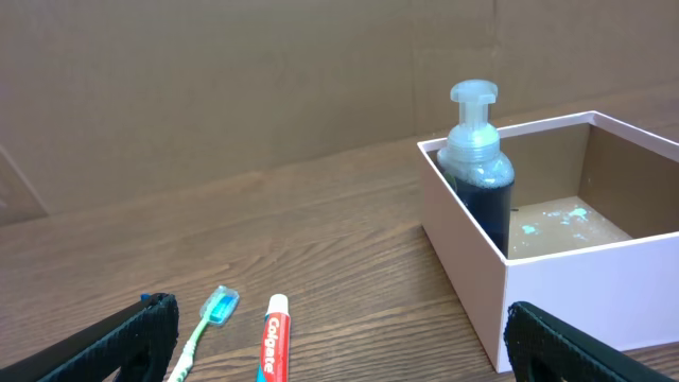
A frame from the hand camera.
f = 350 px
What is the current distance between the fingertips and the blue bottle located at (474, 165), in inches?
8.5 inches
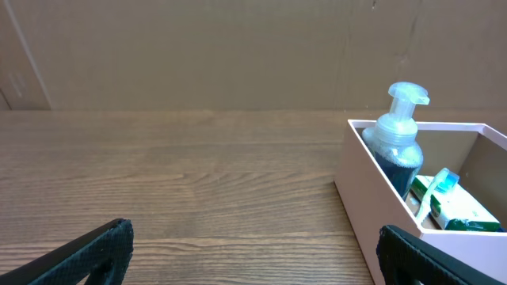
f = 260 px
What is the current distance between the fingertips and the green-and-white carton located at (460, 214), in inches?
12.5 inches
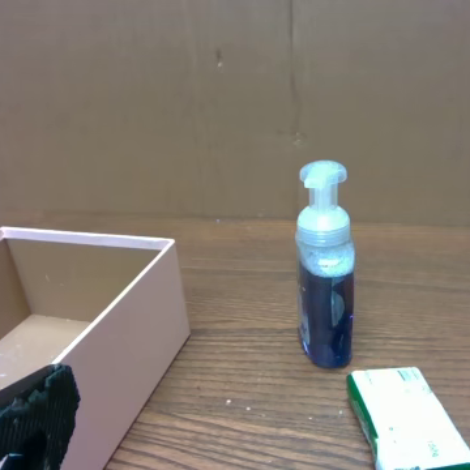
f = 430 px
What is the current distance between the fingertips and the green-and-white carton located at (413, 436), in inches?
8.2 inches
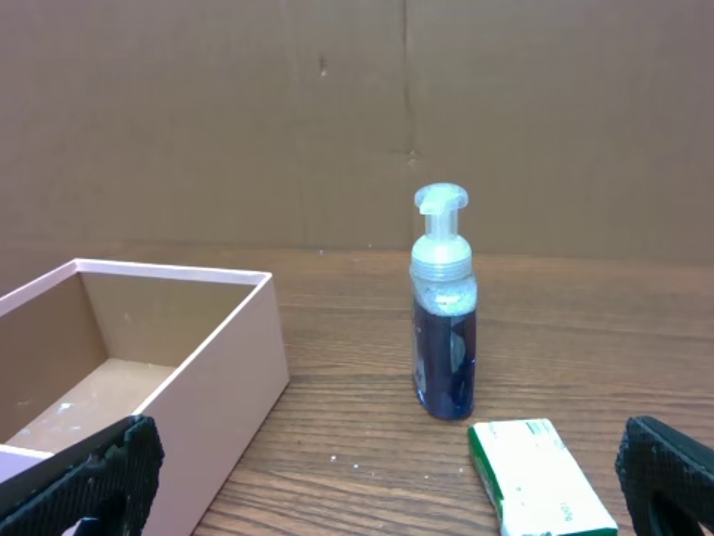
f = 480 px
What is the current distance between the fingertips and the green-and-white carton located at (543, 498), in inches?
8.2 inches
